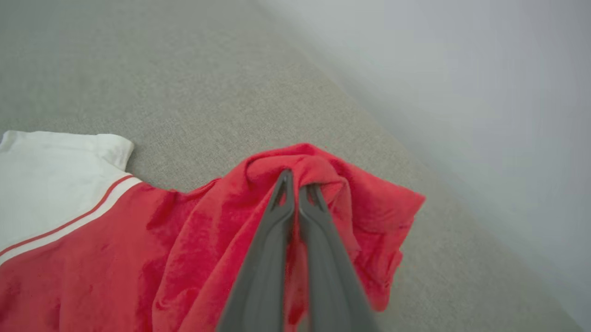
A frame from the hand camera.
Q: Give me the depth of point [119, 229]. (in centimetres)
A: 18.1 centimetres.
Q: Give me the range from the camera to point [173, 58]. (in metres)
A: 0.292 metres.
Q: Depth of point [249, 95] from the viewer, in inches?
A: 11.2 inches.
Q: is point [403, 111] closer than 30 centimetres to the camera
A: No.
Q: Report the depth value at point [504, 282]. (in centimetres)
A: 24.1 centimetres.
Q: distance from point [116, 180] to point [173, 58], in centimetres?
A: 17.9 centimetres.
